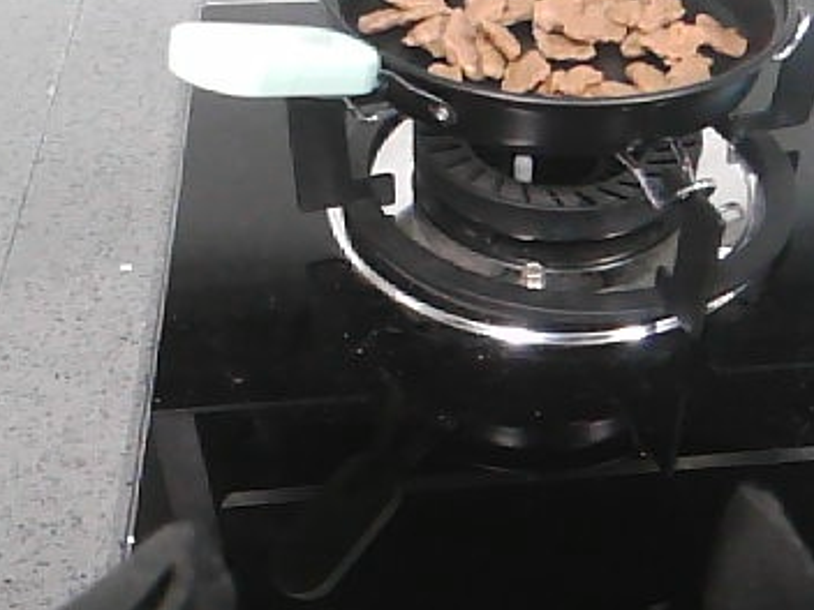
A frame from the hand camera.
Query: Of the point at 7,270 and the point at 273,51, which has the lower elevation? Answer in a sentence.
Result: The point at 7,270 is lower.
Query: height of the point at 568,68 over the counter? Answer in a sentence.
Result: It's 3 inches up.
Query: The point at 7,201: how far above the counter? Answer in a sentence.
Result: Its height is 0 inches.
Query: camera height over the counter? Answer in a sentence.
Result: The camera is at 11 inches.
